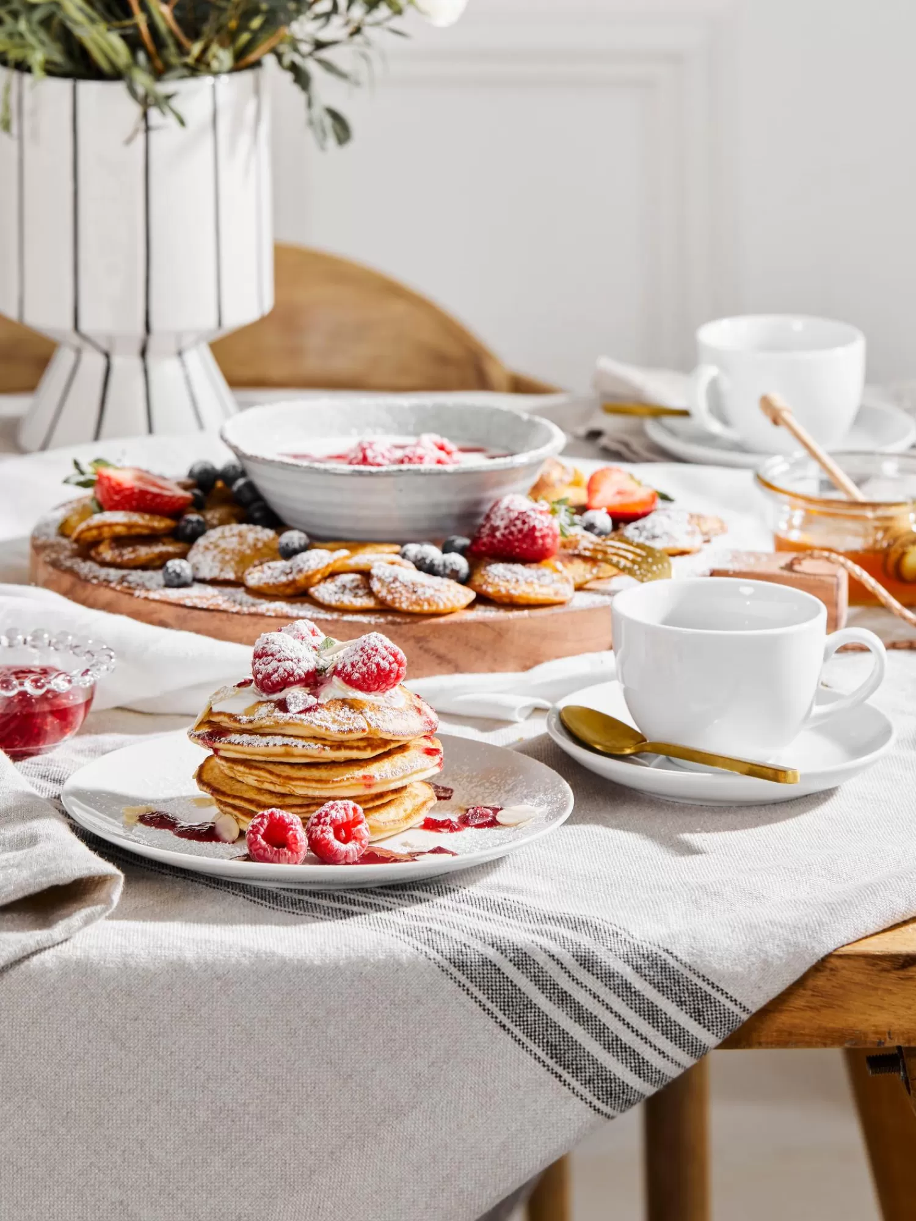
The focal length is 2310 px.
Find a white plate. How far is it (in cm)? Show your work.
Position in the image: (174, 793)
Opposite edges: (68, 812), (567, 815)
Span in pixels = √((567 - 68)² + (815 - 812)²) = 499 px
Physical span ≈ 21.4 cm
Distance from the camera = focal length · physical span / span in pixels = 2310 · 21.4 / 499 = 99.1 cm
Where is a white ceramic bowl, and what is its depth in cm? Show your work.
Position in the image: (387, 486)
Opposite edges: (245, 464), (558, 452)
Span in pixels = √((558 - 245)² + (464 - 452)²) = 313 px
Physical span ≈ 17.6 cm
Distance from the camera = focal length · physical span / span in pixels = 2310 · 17.6 / 313 = 129.9 cm
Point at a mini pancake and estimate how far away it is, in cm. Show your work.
Position in the image: (331, 720)
Opposite edges: (196, 723), (436, 718)
Span in pixels = √((436 - 196)² + (723 - 718)²) = 240 px
Physical span ≈ 10.0 cm
Distance from the camera = focal length · physical span / span in pixels = 2310 · 10.0 / 240 = 96.2 cm
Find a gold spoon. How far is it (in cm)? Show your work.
Position in the image: (635, 745)
Opposite edges: (559, 718), (796, 781)
Span in pixels = √((796 - 559)² + (781 - 718)²) = 245 px
Physical span ≈ 11.2 cm
Distance from the camera = focal length · physical span / span in pixels = 2310 · 11.2 / 245 = 105.6 cm
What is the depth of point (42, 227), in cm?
164.3
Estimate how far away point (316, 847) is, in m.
0.932
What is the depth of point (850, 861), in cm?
97.1
